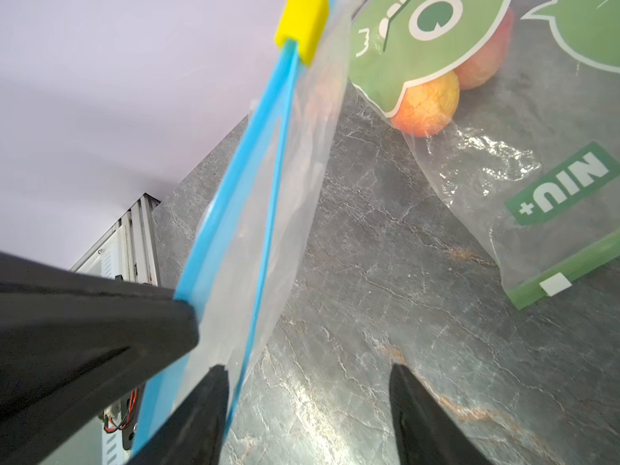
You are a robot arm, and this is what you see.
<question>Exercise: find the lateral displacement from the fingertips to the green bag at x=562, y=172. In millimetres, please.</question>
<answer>Right: 209 mm</answer>
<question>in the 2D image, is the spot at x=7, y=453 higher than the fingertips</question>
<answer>No</answer>
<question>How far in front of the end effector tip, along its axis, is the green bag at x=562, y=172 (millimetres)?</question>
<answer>Around 155 mm</answer>
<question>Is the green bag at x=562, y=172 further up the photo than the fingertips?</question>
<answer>Yes</answer>
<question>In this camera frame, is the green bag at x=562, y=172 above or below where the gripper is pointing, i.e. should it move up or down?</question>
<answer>Up</answer>
